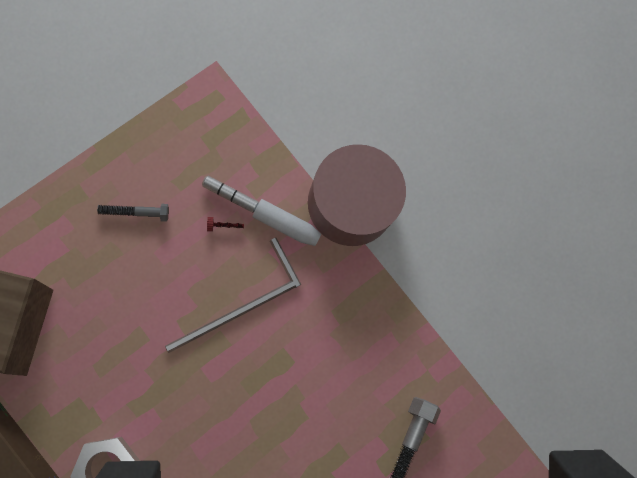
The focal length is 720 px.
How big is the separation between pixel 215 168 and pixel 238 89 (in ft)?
0.147

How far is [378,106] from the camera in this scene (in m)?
0.384

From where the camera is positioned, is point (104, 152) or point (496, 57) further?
point (496, 57)

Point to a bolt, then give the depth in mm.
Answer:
(415,433), 340 mm

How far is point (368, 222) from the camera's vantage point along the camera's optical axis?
13.43 inches

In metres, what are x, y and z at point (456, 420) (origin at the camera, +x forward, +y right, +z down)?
(0.354, 0.067, 0.088)

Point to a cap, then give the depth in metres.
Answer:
(356, 195), 0.343 metres

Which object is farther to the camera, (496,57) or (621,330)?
(496,57)

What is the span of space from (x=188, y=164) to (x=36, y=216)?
0.259ft

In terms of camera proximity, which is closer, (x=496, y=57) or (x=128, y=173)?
(x=128, y=173)

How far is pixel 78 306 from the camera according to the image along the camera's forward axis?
0.344 m

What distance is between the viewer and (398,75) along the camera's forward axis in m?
0.389

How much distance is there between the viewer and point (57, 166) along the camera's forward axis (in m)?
0.358

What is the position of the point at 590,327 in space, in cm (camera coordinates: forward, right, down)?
(37.2, 13.7, 4.5)

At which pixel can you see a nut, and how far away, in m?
(98,447), 0.319 m

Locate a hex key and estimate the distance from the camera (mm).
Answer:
(245, 307), 350 mm

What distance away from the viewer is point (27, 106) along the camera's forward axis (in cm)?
36.2

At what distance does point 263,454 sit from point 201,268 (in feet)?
0.308

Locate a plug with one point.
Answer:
[266,213]

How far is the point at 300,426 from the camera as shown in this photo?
34.5cm

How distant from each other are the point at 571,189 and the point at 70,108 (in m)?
0.264

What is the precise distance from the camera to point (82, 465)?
1.039ft
